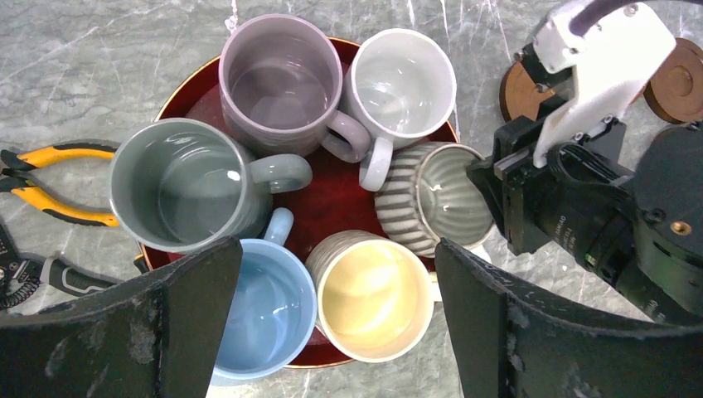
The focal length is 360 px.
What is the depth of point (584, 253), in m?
0.196
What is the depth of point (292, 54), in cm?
30.7
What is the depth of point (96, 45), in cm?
31.6
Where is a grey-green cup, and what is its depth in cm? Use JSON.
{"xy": [186, 186], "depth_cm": 30.1}
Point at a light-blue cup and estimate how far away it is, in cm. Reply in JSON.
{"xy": [266, 311], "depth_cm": 31.5}
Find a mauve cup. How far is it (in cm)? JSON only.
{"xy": [277, 79], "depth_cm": 33.6}
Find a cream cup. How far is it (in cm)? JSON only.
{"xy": [373, 298], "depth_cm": 33.7}
